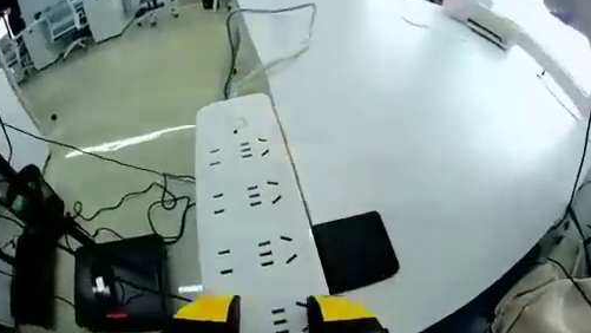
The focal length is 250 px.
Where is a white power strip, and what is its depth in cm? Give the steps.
Position in the image: (258, 255)
Endpoints: (199, 253), (308, 222)
Size in pixels = √((308 - 199)² + (253 - 222)²) = 113 px
Physical size ≈ 7.2 cm
Distance from the camera = focal length × physical size / size in pixels = 250 × 7.2 / 113 = 15.9 cm
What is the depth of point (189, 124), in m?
1.309
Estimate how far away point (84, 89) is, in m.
1.643
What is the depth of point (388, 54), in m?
0.342
